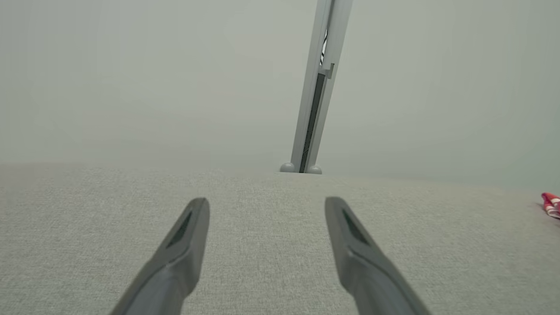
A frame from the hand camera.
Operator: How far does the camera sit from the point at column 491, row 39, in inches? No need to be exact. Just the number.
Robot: 29
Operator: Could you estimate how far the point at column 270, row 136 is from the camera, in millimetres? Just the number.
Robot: 777
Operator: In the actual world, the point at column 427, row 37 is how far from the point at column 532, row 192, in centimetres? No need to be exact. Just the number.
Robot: 41
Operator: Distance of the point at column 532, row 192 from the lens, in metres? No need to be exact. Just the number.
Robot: 0.54
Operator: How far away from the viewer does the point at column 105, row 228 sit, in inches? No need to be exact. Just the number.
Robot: 11
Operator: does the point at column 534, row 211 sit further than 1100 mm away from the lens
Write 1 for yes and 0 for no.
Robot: 0
